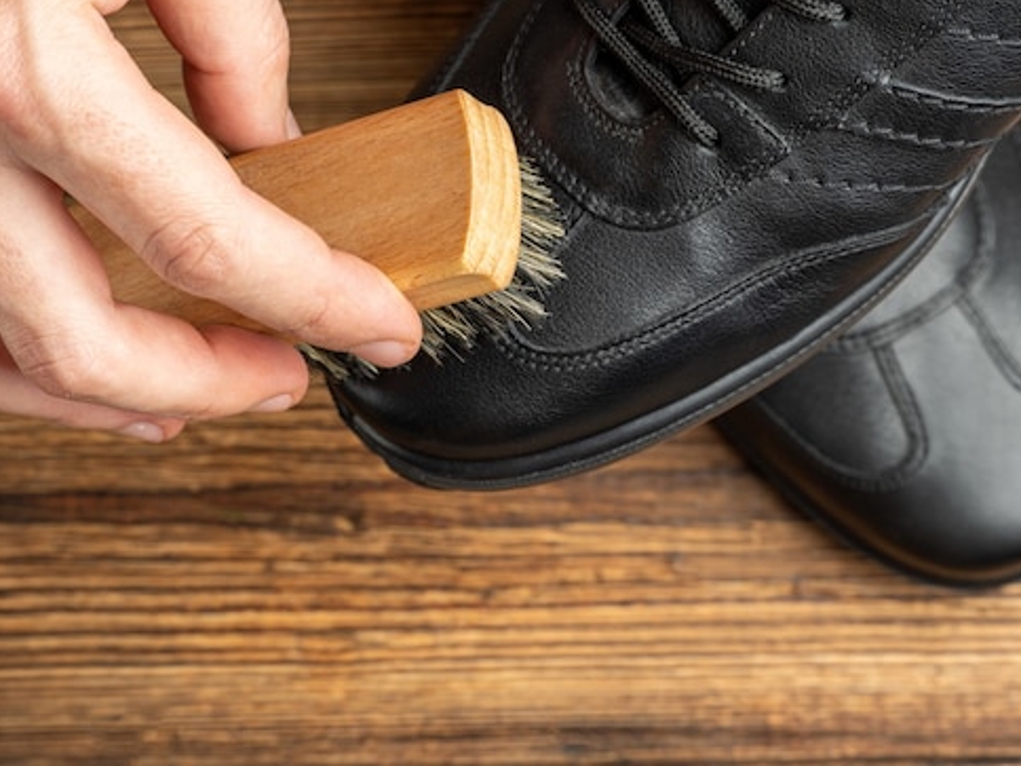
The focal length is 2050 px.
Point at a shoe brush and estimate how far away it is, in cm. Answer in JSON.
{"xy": [395, 222], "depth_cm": 43.7}
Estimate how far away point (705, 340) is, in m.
0.501
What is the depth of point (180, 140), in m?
0.402
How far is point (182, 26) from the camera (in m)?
0.431
